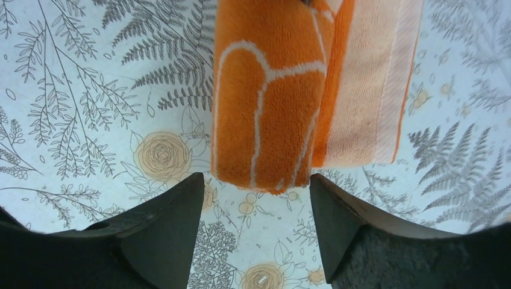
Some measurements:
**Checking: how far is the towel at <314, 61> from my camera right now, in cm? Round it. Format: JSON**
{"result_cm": 14}

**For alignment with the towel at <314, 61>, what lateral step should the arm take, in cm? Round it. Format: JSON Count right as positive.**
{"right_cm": 3}

